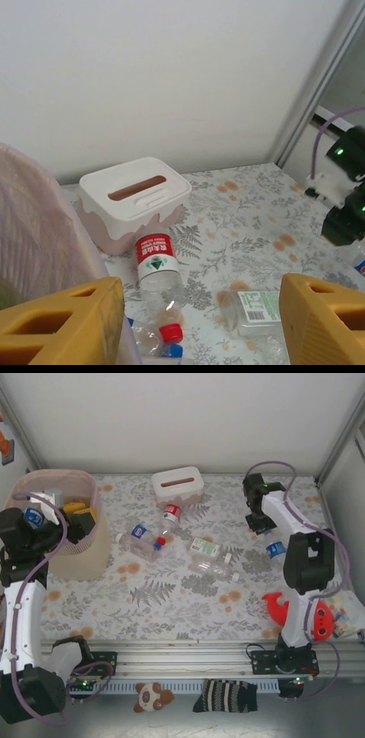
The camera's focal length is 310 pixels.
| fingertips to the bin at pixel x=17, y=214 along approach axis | 87mm |
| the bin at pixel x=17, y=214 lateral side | left |
